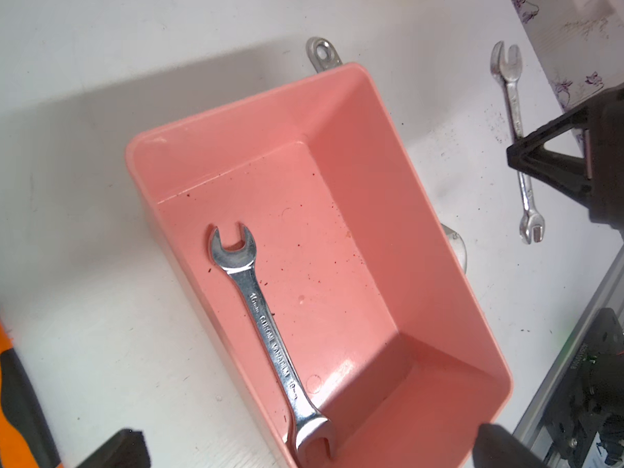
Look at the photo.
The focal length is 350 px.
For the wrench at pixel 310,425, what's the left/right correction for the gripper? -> 0.2 centimeters to the left.
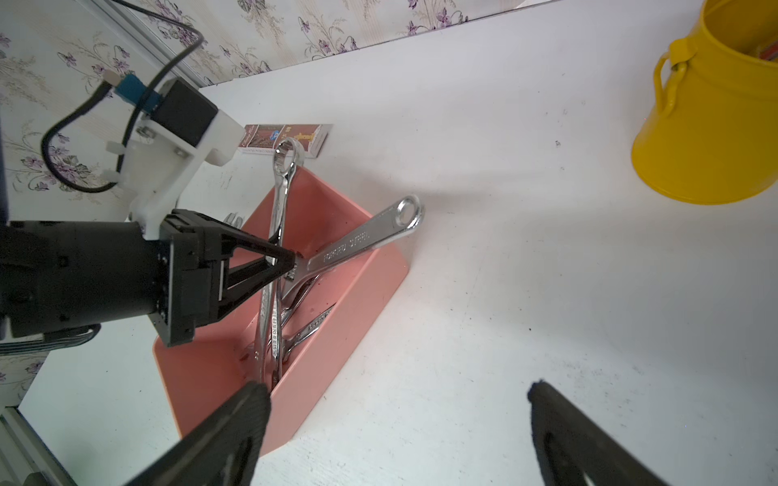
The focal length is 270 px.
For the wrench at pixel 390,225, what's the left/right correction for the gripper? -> 0.1 centimeters to the left.
